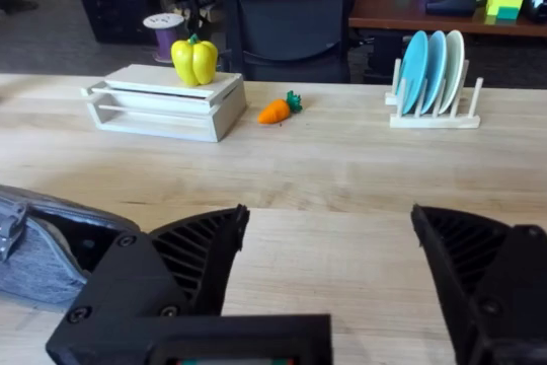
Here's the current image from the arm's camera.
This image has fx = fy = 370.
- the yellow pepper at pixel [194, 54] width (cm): 5.7
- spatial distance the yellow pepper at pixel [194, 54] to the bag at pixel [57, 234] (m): 0.288
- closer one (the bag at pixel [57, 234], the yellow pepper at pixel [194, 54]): bag
